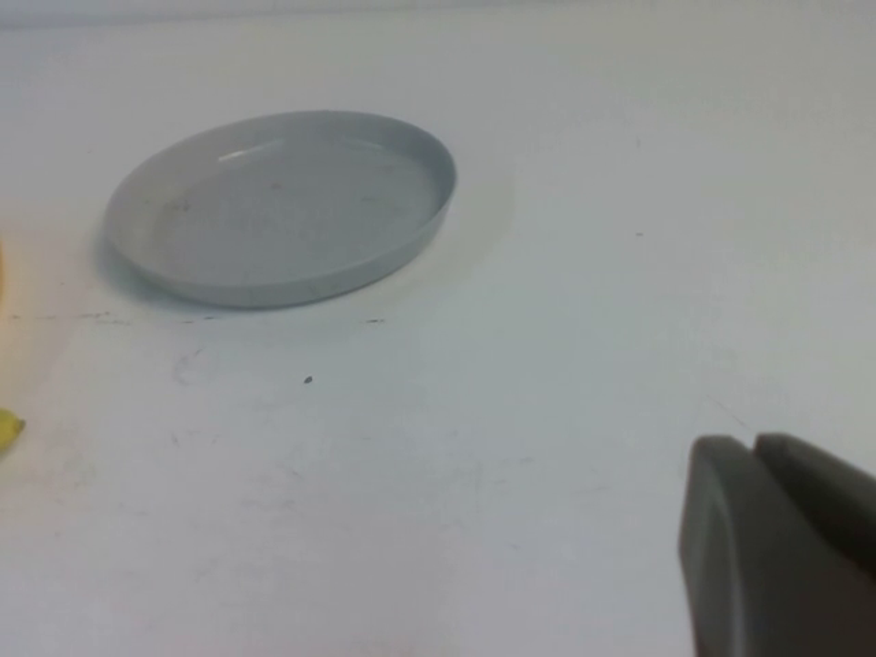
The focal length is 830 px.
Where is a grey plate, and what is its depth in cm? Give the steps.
Position in the image: (284, 208)
Endpoints: (109, 234), (453, 185)
Apparent size = sqrt((453 - 109)^2 + (234 - 185)^2) = 347 px
Actual size: about 17.7 cm
Depth = focal length * actual size / apparent size = 830 * 17.7 / 347 = 42.3 cm
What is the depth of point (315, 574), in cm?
26.9
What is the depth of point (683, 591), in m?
0.26
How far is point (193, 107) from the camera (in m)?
0.58
